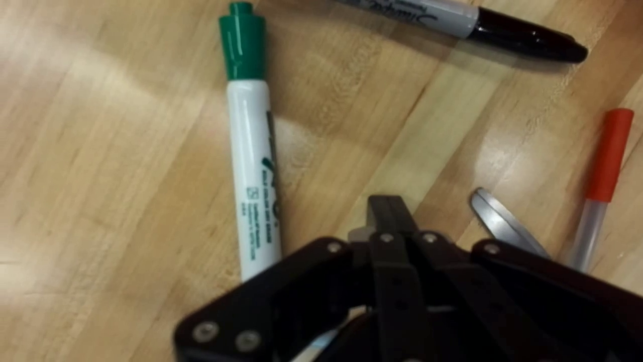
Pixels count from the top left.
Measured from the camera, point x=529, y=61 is 6.3 in away.
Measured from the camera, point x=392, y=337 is 2.9 in away.
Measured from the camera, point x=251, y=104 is 5.7 in away.
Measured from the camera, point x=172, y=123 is 6.2 in away.
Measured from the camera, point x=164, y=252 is 6.6 in away.
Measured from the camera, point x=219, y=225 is 6.6 in away.
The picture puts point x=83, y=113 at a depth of 6.1 in.
